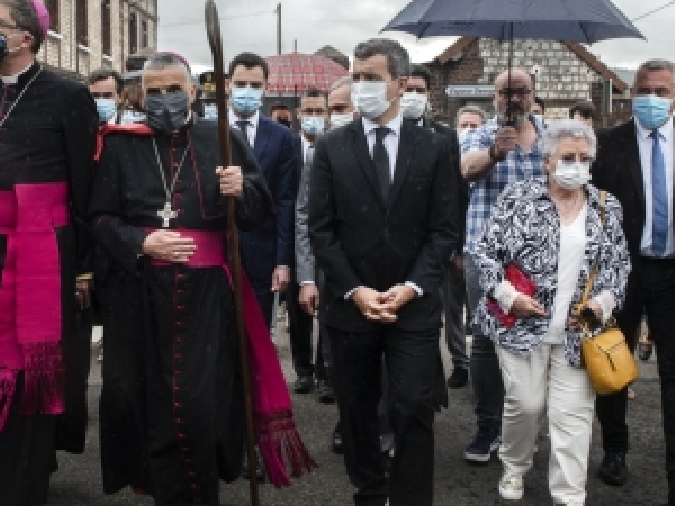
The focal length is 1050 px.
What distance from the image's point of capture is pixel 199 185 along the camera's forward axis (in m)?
4.42

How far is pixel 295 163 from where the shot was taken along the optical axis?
20.6 feet

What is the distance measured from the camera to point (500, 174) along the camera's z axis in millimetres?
5905

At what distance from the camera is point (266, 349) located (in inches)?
183

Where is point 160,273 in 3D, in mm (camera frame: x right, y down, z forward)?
(-741, 84, 4393)

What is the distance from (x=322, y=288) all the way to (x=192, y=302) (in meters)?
0.56

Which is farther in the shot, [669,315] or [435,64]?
[435,64]

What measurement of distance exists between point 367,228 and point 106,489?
163cm

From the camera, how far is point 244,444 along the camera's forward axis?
4783mm

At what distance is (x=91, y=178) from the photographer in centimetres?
453

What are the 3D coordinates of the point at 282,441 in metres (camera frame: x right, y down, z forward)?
(-0.24, 0.82, 4.61)

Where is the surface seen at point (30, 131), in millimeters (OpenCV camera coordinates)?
(-1305, -515, 4400)

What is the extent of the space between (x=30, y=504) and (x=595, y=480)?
277cm

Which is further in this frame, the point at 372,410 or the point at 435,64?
the point at 435,64

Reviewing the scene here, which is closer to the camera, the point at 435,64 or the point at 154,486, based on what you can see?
the point at 154,486

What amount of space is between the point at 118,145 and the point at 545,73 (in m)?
31.2

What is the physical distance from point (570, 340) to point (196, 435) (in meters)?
1.72

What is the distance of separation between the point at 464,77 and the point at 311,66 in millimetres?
20070

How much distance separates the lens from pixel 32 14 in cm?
451

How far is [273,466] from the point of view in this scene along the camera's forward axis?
15.1 feet

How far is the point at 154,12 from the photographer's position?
41.7m
